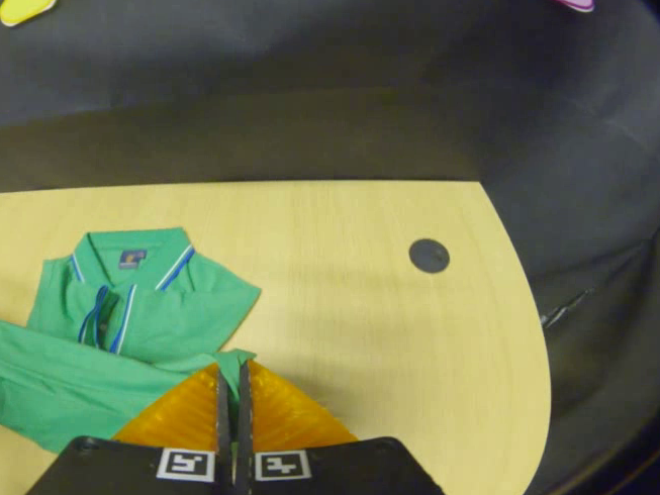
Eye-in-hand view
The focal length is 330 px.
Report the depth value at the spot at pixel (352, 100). 32.6 cm
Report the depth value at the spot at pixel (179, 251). 36.5 cm
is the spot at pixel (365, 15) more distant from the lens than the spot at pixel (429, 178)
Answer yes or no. no
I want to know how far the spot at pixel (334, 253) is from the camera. 39.4 cm
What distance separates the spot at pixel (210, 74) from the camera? 27.1 cm
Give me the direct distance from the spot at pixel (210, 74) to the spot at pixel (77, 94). 17.8 cm
